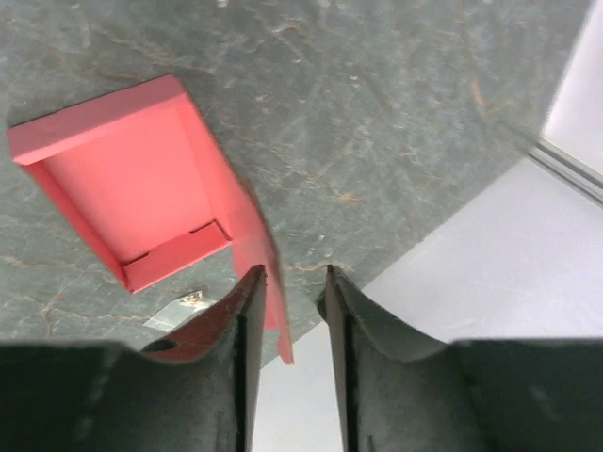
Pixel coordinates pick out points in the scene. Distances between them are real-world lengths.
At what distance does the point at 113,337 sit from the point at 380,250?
1.174ft

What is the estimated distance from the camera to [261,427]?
609 millimetres

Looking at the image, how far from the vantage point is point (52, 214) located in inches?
8.20

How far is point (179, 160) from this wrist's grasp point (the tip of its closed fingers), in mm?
124

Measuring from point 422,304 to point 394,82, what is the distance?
40.9cm

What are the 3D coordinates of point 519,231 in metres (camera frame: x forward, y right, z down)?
(0.599, 0.360, 0.008)

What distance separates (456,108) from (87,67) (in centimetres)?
33.6

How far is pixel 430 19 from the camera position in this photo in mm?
267

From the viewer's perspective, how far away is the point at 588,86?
48.4 cm

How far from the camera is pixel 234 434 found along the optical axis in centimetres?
7.3

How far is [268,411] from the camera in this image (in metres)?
0.612

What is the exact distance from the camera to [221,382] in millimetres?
60

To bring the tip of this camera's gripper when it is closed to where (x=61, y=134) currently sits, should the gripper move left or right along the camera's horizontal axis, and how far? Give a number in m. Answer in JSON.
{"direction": "left", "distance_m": 0.104}

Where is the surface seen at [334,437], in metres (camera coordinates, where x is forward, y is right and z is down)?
(0.569, 0.053, 0.328)

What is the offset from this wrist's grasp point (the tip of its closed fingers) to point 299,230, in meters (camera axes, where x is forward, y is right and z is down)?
(0.221, 0.002, -0.015)

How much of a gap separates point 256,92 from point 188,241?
11.9 centimetres

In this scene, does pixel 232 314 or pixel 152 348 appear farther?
pixel 232 314

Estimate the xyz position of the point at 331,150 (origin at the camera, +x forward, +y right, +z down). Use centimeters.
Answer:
(31.0, 2.6, -6.4)

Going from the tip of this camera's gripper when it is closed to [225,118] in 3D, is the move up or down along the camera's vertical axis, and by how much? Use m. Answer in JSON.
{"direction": "up", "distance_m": 0.086}

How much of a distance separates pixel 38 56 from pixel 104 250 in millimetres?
122

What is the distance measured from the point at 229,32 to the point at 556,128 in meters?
0.591

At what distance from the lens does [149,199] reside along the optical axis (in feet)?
0.777

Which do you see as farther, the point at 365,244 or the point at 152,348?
the point at 365,244

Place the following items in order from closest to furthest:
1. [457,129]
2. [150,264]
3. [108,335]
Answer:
[150,264] → [108,335] → [457,129]

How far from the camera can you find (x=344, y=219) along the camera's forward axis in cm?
40.7

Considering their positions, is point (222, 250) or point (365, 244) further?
point (365, 244)

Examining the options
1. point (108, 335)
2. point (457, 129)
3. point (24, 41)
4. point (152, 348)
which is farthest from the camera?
point (457, 129)
